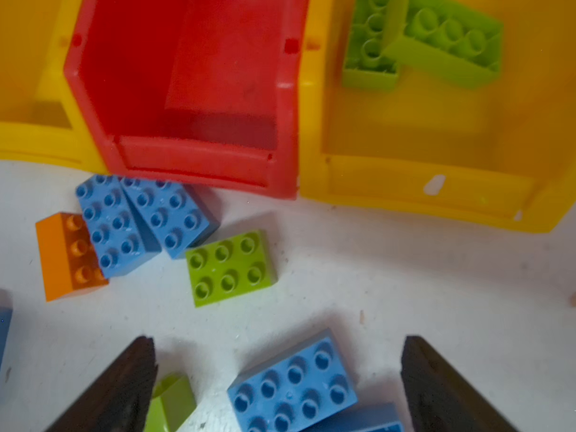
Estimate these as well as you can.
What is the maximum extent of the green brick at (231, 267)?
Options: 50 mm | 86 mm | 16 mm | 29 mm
50 mm
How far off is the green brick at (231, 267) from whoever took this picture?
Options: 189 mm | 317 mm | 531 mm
189 mm
